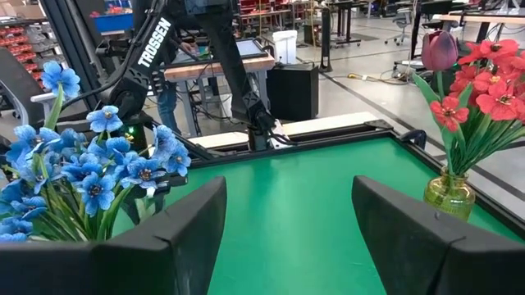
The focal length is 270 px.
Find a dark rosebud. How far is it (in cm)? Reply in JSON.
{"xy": [440, 49], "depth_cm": 29.3}
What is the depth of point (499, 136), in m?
0.308
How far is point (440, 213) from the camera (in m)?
0.071
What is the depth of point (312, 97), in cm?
266.1
